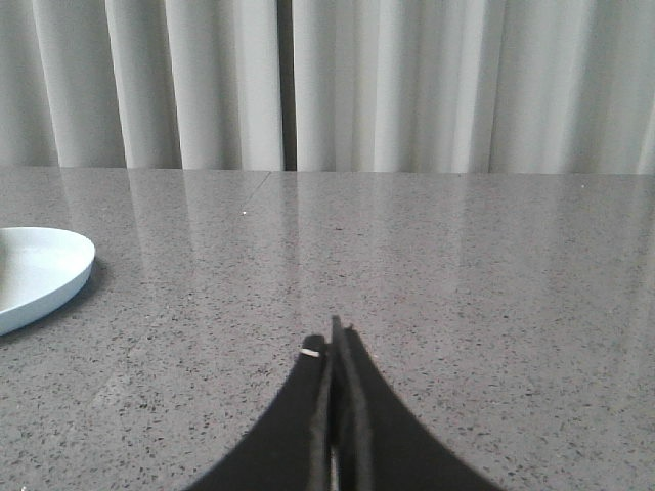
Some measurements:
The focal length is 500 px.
how far away is the point at column 366, row 371 from the point at column 119, row 360
I need it in cm. No need to be exact. Leave out the unit.
Answer: 25
What is the depth value of the point at column 421, row 459, in cm? No need to be exact. Leave out the unit.
Answer: 7
distance from camera to the point at column 265, row 471, in cm? No need to be exact. Leave out the unit.
Answer: 7
For the point at column 203, row 53 and the point at column 366, row 371, whose distance to the camera is larger?
Answer: point at column 203, row 53
So how far is the point at column 153, row 29 from the point at column 203, row 53, in cm? No need to be exact. Leave out the unit.
Answer: 8
